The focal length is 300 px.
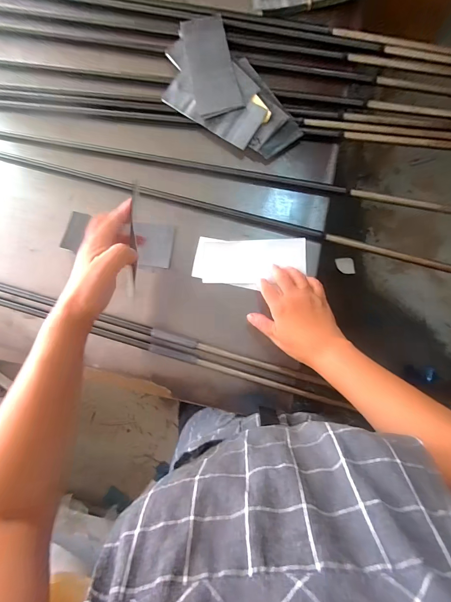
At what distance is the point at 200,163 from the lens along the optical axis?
1.623 feet

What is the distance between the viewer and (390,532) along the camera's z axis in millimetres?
172

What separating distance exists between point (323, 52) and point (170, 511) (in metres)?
0.63

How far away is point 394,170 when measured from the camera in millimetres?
1186

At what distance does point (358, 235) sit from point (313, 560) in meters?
1.23

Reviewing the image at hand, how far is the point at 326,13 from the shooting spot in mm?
477

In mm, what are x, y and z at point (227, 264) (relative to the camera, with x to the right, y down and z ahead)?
(3, -58, 475)

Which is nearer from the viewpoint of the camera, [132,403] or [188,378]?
[188,378]

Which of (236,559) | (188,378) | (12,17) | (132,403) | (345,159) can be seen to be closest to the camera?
(236,559)

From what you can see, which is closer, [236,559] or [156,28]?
[236,559]

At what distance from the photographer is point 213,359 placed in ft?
1.52

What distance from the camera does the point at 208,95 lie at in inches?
18.55

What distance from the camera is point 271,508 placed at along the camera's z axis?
0.20 meters

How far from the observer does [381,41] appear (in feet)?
1.51

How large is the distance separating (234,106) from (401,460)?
0.50 m

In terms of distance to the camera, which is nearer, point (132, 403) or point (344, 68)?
point (344, 68)

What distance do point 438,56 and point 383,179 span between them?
82.5cm

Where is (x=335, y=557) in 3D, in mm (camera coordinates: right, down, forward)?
(61, 143, 167)

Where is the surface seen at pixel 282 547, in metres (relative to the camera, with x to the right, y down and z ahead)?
(0.034, 0.147, 0.179)

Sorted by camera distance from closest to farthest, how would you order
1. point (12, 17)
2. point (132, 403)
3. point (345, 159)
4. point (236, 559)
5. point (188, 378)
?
1. point (236, 559)
2. point (188, 378)
3. point (12, 17)
4. point (345, 159)
5. point (132, 403)

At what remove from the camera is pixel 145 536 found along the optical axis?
0.20 meters

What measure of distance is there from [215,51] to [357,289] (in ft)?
3.24

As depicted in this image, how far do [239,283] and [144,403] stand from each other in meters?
1.04
